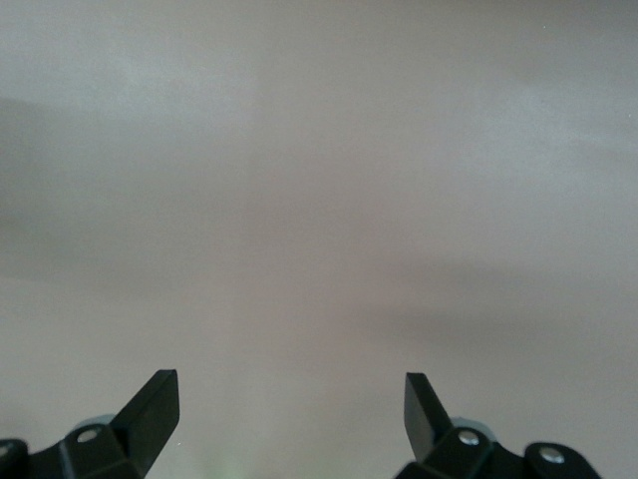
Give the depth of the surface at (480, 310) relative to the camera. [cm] 58.3cm
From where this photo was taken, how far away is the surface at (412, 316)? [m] 0.584m
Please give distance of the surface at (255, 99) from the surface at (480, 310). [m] 0.448m
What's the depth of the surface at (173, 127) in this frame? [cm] 52.3cm
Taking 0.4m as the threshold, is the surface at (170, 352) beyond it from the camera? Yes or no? yes
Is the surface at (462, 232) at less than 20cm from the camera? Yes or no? no
